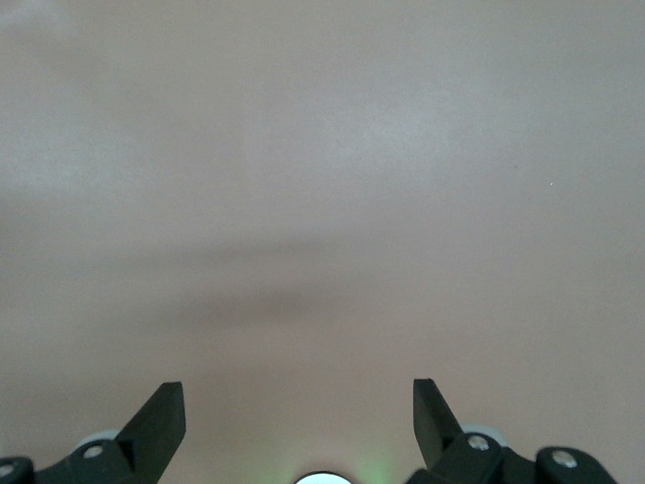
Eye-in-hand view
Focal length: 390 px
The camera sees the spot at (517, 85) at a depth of 61 centimeters.
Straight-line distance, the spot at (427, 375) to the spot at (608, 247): 37 centimeters.
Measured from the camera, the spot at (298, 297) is 68 centimeters away.
